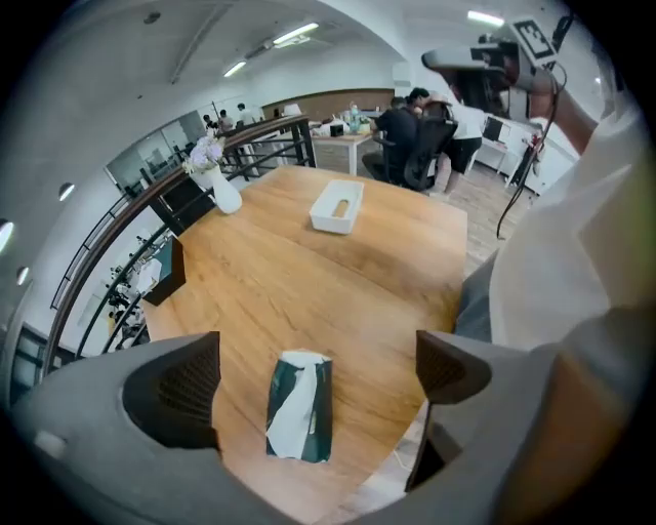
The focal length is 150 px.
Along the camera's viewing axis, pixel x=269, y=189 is 27.0 in out.
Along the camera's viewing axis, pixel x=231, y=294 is 14.5 in out.
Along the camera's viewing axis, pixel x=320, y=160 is 111.2 in out.
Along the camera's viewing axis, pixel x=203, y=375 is 3.0 in out.
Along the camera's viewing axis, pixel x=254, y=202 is 24.7 in out.
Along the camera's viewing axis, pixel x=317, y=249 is 16.8 in out.
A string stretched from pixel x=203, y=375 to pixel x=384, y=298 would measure 12.9 in.
